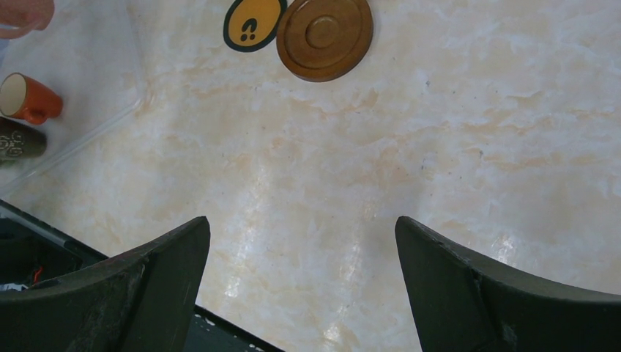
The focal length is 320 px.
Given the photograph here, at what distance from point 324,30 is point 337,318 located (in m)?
0.30

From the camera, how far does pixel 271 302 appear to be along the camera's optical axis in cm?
34.0

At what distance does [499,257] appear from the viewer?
0.27 m

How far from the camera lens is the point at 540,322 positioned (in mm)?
57

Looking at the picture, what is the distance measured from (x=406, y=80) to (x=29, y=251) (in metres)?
0.56

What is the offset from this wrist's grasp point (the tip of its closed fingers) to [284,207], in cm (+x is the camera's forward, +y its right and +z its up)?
(19.8, -2.5, -1.1)

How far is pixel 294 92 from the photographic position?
0.36 m

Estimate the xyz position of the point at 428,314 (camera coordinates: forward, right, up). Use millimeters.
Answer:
(109, 41, -47)

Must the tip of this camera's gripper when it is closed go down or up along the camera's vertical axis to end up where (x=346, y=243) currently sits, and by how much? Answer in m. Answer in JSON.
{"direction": "down", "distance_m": 0.046}

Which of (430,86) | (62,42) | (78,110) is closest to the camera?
(430,86)

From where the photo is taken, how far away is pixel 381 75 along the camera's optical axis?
32.8 centimetres

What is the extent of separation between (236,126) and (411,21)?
224 mm

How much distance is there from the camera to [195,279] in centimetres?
12.8

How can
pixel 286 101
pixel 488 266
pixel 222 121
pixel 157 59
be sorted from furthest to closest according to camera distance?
pixel 157 59 → pixel 222 121 → pixel 286 101 → pixel 488 266

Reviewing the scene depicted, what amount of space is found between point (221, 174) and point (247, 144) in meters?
0.05

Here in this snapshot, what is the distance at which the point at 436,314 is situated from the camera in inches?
4.03

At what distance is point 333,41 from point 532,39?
18.8cm

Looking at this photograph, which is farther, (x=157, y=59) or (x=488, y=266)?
(x=157, y=59)

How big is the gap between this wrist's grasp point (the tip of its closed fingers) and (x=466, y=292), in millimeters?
81

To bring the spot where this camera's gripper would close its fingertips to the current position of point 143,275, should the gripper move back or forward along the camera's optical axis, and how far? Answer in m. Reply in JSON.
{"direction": "back", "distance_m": 0.061}

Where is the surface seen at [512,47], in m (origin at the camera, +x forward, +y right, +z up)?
(0.288, 0.186, 0.120)

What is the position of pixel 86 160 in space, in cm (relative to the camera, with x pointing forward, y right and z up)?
(46.4, -33.3, 2.5)

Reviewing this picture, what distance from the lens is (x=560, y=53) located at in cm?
27.5

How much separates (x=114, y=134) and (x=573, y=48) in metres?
0.54

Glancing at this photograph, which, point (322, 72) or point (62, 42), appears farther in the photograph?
point (62, 42)

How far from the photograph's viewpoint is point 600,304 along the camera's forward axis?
0.05m
